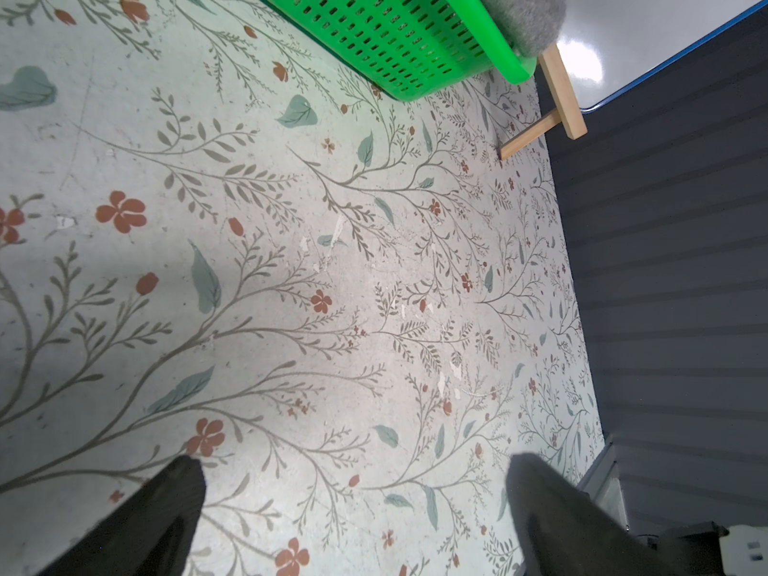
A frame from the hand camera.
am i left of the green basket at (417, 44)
yes
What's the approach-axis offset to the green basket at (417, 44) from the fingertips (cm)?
Roughly 19.5 centimeters.
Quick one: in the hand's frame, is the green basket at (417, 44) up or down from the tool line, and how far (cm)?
Up by 12.5 centimeters.
